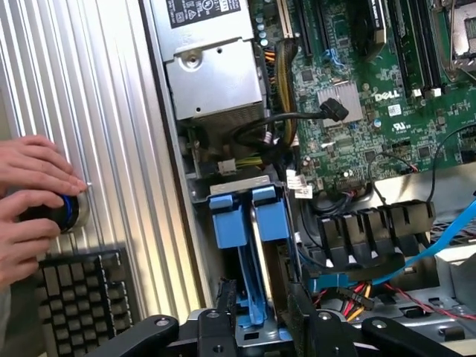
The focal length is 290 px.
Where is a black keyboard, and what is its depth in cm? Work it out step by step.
Pixel: (85, 291)
Edge pixels: (38, 312), (133, 294)
Apparent size = √((133 - 38)² + (312 - 294)²) = 97 px
True size ≈ 12.3 cm
Depth = focal length · true size / apparent size = 290 · 12.3 / 97 = 36.8 cm
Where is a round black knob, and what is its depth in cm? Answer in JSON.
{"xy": [65, 216], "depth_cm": 37.0}
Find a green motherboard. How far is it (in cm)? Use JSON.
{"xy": [397, 123], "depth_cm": 33.1}
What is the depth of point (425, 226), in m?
0.261
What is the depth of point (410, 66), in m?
0.311
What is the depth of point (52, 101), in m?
0.402
